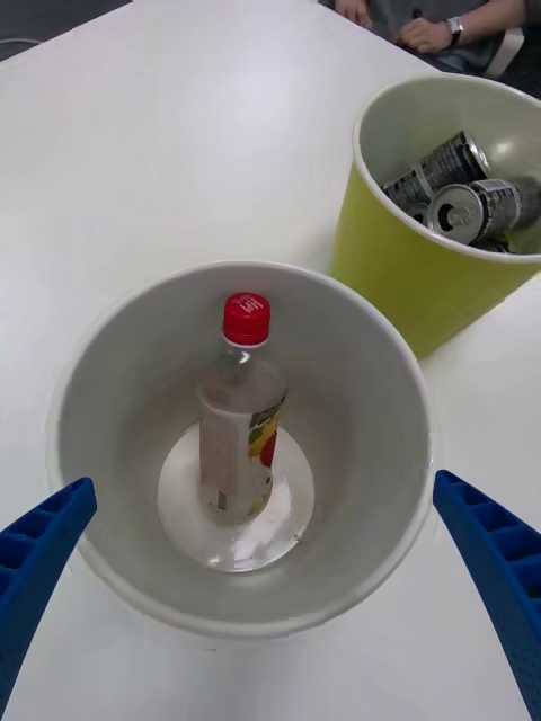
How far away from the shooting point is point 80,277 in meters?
0.522

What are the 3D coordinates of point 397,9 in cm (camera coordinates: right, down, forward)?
(36.2, -99.7, 123.7)

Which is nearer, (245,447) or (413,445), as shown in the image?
(413,445)

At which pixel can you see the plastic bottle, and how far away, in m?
[239,423], 0.314 m

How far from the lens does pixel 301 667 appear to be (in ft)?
1.246

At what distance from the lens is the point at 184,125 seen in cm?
65.9

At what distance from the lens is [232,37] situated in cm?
77.2

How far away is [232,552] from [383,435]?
0.191m

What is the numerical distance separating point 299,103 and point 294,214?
0.801ft

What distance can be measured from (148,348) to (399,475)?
17.8 cm

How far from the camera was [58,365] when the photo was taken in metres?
0.473

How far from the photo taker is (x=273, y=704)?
367 millimetres

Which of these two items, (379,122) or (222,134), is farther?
(222,134)

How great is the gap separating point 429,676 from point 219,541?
220mm

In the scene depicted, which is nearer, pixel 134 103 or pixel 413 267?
pixel 413 267

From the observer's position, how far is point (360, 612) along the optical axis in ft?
1.319

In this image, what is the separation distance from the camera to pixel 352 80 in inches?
29.40

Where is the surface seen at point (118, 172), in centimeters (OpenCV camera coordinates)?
(-20.5, -25.9, 60.1)
